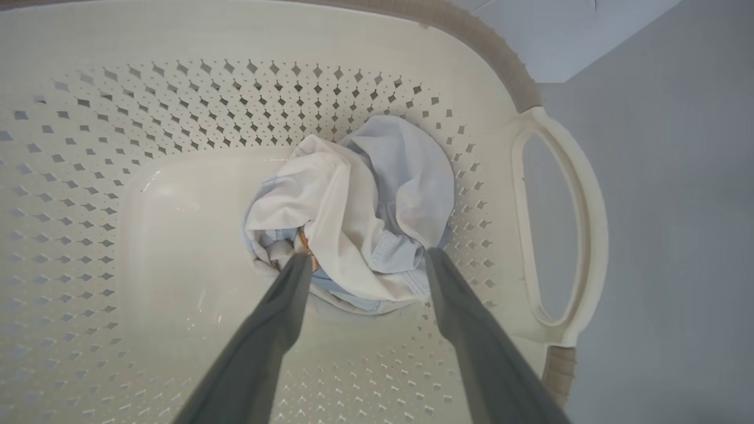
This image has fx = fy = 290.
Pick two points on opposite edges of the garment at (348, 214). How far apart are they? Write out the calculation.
True size ≈ 13.6 cm
Edges: (326, 300), (374, 117)
Size in the image = √((374 - 326)² + (300 - 117)²) = 189 px
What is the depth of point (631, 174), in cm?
30.6
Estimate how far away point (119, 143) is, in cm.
18.4
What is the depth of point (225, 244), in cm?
24.1
